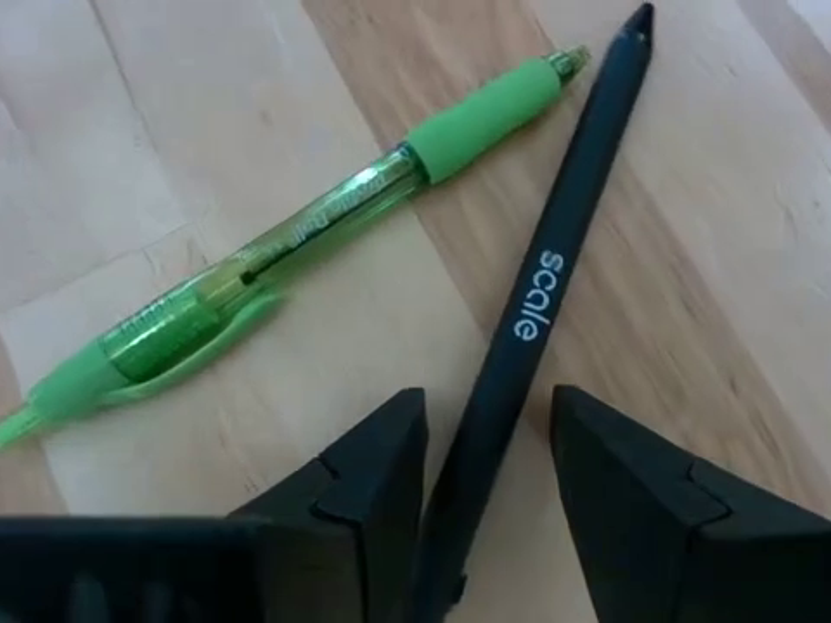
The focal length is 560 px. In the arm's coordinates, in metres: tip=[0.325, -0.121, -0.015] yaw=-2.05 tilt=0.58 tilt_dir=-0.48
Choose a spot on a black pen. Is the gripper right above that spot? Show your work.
Black pen: at (539, 321)
Going straight down, the gripper lands at: (492, 415)
Offset right in the image ≈ 0.008 m
Offset up in the image ≈ 0.015 m
Image right, in the arm's axes = (cos(yaw), sin(yaw)) = (cos(-2.05), sin(-2.05)) = (-0.461, -0.887)
Image up, in the arm's axes = (-sin(yaw), cos(yaw)) = (0.887, -0.461)
Move = offset right × image right + offset up × image up = 0.008 × (-0.461, -0.887) + 0.015 × (0.887, -0.461) = (0.010, -0.014) m
Target = tip + move = (0.325, -0.121) + (0.010, -0.014) = (0.335, -0.135) m
Distance to move = √(0.010² + (-0.014)²) = 0.017 m
Lined up (within 0.02 m)? 0.017 < 0.02, so yes
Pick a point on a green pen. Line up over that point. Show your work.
Green pen: at (289, 234)
Going straight down, the gripper lands at: (492, 415)
Offset right in the image ≈ -0.039 m
Offset up in the image ≈ 0.033 m
Image right, in the arm's axes = (cos(yaw), sin(yaw)) = (cos(-2.05), sin(-2.05)) = (-0.461, -0.887)
Image up, in the arm's axes = (-sin(yaw), cos(yaw)) = (0.887, -0.461)
Move = offset right × image right + offset up × image up = -0.039 × (-0.461, -0.887) + 0.033 × (0.887, -0.461) = (0.047, 0.019) m
Target = tip + move = (0.325, -0.121) + (0.047, 0.019) = (0.372, -0.102) m
Distance to move = √(0.047² + 0.019²) = 0.051 m
Already lined up (within 0.02 m)? 0.051 ≥ 0.02, so no
